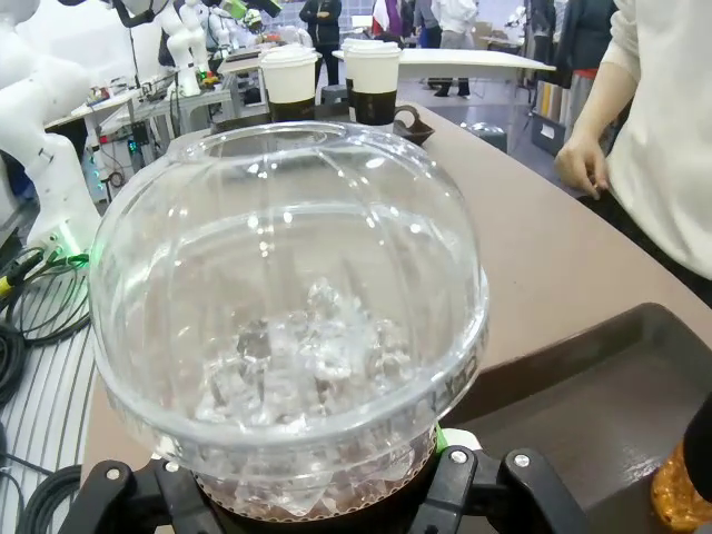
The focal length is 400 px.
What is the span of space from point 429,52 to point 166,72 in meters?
1.684

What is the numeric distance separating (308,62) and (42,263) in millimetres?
634

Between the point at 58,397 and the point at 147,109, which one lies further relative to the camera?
the point at 147,109

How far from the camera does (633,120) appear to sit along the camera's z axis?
18.31 inches

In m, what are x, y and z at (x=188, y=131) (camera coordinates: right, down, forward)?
(-1.006, -0.886, 2.167)

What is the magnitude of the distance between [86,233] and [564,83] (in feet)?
10.619

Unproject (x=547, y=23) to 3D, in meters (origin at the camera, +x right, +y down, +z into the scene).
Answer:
(2.026, -2.691, 3.289)

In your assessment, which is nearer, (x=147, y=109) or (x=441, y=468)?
(x=441, y=468)

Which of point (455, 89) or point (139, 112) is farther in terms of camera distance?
point (455, 89)

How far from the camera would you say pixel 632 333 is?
0.280 m

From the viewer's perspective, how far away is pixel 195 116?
2.470 meters

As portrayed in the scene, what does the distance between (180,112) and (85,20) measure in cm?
88.9

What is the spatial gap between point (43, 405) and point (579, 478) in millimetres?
616

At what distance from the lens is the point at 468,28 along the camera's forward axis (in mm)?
4270

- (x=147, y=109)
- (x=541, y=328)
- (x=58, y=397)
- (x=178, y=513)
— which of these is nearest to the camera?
(x=178, y=513)

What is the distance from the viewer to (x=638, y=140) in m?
0.456

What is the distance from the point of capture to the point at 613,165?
0.529m

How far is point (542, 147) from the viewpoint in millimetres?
3214

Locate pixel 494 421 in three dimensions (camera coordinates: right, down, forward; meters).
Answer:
(0.092, 0.094, 0.245)

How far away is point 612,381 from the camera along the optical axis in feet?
0.845

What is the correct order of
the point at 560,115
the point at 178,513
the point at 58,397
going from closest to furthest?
the point at 178,513 → the point at 58,397 → the point at 560,115

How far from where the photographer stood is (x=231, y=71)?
1.998 metres

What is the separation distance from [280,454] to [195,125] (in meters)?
2.894
